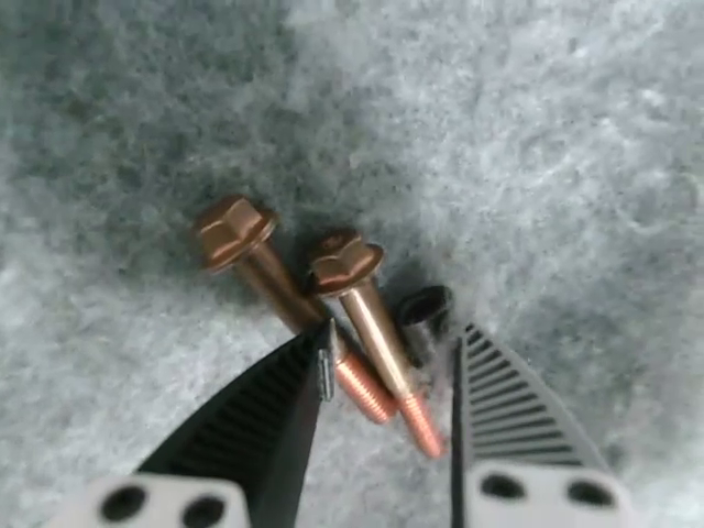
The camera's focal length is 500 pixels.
Report the depth value at the loose sleeve at (426, 314).
A) 23 centimeters
B) 13 centimeters
Answer:
B) 13 centimeters
Report the depth value at the desk at (551, 132).
A) 23 centimeters
B) 37 centimeters
C) 14 centimeters
Answer:
C) 14 centimeters
Report the depth value at point (675, 409).
A) 9 centimeters
B) 17 centimeters
Answer:
B) 17 centimeters
Report the depth value at point (546, 436).
A) 19 centimeters
B) 8 centimeters
C) 12 centimeters
D) 28 centimeters
Answer:
B) 8 centimeters
Report the depth value at point (111, 252).
A) 52 centimeters
B) 11 centimeters
C) 24 centimeters
D) 110 centimeters
Answer:
B) 11 centimeters
